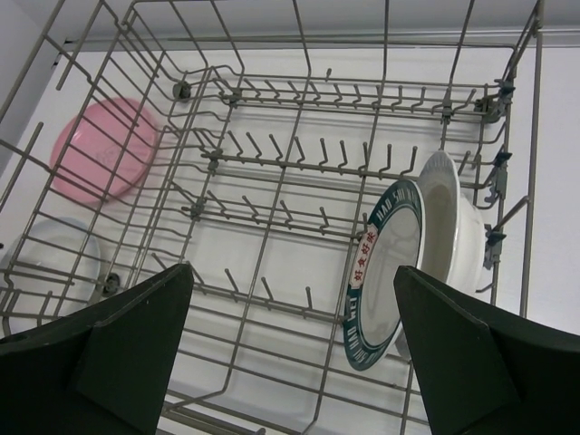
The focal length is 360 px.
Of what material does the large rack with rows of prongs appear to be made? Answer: Metal wire, possibly coated
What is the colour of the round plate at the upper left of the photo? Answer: The plate at the upper left is pink.
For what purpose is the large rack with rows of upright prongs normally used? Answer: It is normally used to hold dishes while they are washed or dried.
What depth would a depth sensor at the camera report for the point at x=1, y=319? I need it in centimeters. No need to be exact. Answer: 41
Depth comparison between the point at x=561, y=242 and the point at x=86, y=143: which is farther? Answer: point at x=86, y=143
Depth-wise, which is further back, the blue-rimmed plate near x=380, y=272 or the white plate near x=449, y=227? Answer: blue-rimmed plate
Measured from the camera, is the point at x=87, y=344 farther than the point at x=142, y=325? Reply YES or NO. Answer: NO
